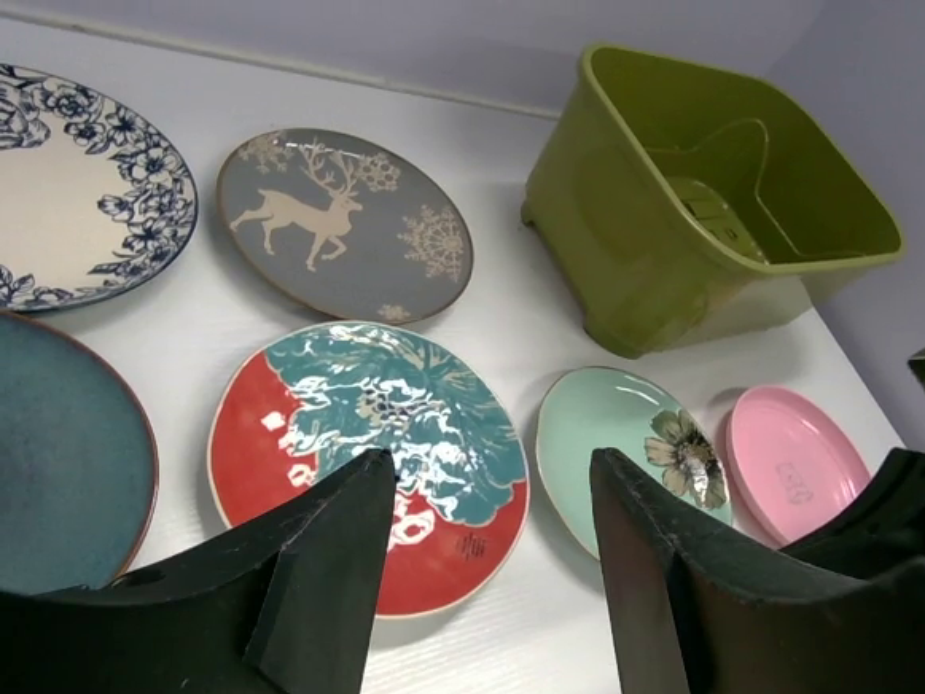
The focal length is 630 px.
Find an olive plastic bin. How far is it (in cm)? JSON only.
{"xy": [659, 218], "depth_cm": 49.0}
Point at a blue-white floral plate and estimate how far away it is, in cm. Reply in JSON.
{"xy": [97, 190], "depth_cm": 43.3}
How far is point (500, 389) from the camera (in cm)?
51.9
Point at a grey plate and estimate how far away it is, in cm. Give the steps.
Location: (330, 214)
Endpoints: (223, 166), (464, 286)
Size in pixels = sqrt((464 - 223)^2 + (286 - 166)^2) = 269 px
True size: about 20.9 cm
Depth = focal length * true size / size in pixels = 630 * 20.9 / 269 = 48.9 cm
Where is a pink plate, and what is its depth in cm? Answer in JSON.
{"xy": [798, 470], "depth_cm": 63.5}
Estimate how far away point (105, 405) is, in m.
0.35
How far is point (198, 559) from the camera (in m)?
0.08
